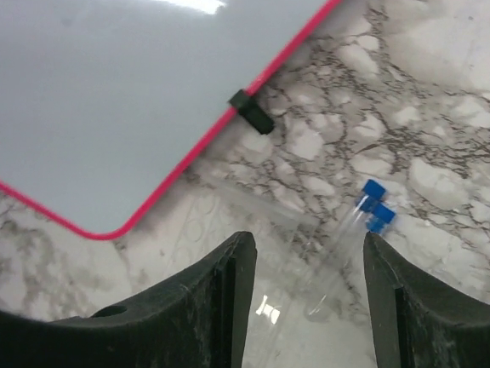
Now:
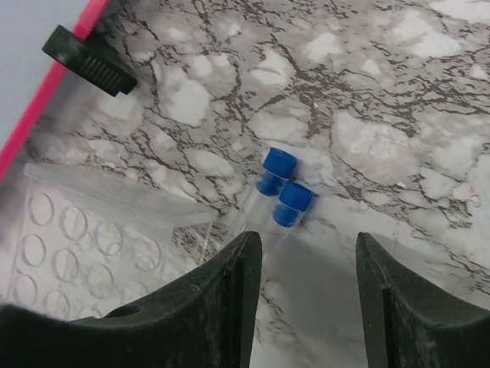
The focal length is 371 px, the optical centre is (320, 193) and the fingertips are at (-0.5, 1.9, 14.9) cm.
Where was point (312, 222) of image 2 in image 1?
[390, 232]
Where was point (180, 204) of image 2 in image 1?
[292, 213]
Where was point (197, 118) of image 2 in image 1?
[312, 155]
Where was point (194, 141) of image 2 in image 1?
[308, 170]
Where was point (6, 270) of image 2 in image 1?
[150, 252]
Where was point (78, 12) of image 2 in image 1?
[250, 81]
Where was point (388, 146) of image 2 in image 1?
[448, 183]
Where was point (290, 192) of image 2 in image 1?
[380, 210]
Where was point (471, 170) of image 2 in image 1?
out of view
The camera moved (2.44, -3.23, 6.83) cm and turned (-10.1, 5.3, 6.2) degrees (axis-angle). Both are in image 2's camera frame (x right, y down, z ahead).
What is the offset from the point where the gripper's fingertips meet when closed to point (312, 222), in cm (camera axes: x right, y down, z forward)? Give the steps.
Same point in image 1: (390, 232)
Lens distortion: small
Corrected for the turn = (390, 232) rotated by (10.1, -5.3, -6.2) degrees = (355, 161)
Disparity in y = 161 - 222 = -61 px
Pixels from centre = 161 - 193 = -32 px
Depth = (focal length · move down - pixels from centre · move ahead) / disparity = (371 · (-3.23) - (-32) · 6.83) / (-61) = (-1198.33 - (-218.56)) / (-61) = -979.77 / (-61) = 16.1 cm
Right of the camera = (x - centre x) · depth / focal length = (312 - 320) · 16.1 / 371 = -0.3 cm
Down from the camera = (y - centre y) · depth / focal length = (222 - 193) · 16.1 / 371 = 1.3 cm
Offset = (right, down, depth) - fingertips = (-0.3, 1.3, 16.1) - (-0.5, 1.9, 14.9) = (0.2, -0.6, 1.2) cm
Between the fingers? maybe
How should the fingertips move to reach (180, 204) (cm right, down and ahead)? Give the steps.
Same point in image 1: (292, 213)
Lens distortion: small
Corrected for the turn = (292, 213) rotated by (10.1, -5.3, -6.2) degrees = (256, 152)
Disparity in x = 256 - 180 = 76 px
Pixels from centre = 256 - 320 = -64 px
Depth = (focal length · move right - pixels from centre · move ahead) / disparity = (371 · 2.44 - (-64) · 6.83) / 76 = (905.24 - (-437.12)) / 76 = 1342.36 / 76 = 17.7 cm
Right of the camera = (x - centre x) · depth / focal length = (180 - 320) · 17.7 / 371 = -6.7 cm
Down from the camera = (y - centre y) · depth / focal length = (204 - 193) · 17.7 / 371 = 0.5 cm
Offset = (right, down, depth) - fingertips = (-6.7, 0.5, 17.7) - (-0.5, 1.9, 14.9) = (-6.2, -1.4, 2.8) cm
Between the fingers? no
